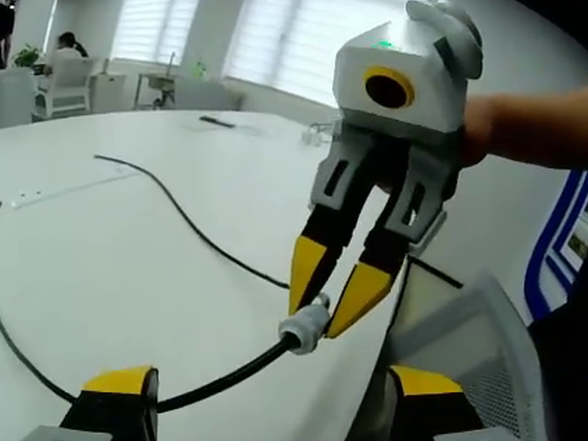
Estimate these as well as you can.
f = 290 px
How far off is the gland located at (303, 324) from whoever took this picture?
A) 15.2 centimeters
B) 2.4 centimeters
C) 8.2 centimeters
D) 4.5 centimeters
A
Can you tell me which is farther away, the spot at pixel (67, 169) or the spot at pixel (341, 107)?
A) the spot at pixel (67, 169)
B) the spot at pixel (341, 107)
A
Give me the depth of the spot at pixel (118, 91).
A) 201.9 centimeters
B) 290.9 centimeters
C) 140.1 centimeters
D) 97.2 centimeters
B
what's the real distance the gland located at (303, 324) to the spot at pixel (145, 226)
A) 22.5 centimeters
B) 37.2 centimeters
B
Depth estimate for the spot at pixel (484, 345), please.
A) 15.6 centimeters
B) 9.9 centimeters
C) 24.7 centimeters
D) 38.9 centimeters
C
